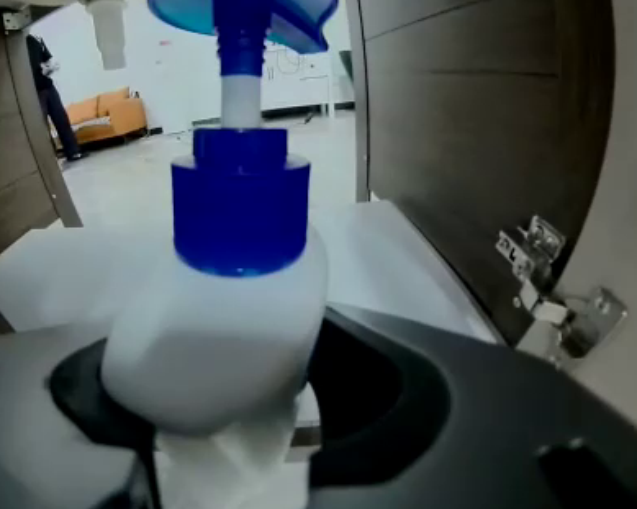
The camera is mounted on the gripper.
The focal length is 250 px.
| further back: the surface at (x=321, y=128) or the surface at (x=117, y=10) | The surface at (x=321, y=128) |
| camera-to-surface at (x=426, y=125) distance | 27 centimetres |
| the surface at (x=315, y=169) to the surface at (x=141, y=243) dist | 101 centimetres |
| range to the surface at (x=141, y=243) | 31 centimetres |
| the surface at (x=315, y=169) distance to camera | 119 centimetres |
| more remote of the surface at (x=421, y=15) and the surface at (x=81, y=69) | The surface at (x=81, y=69) |
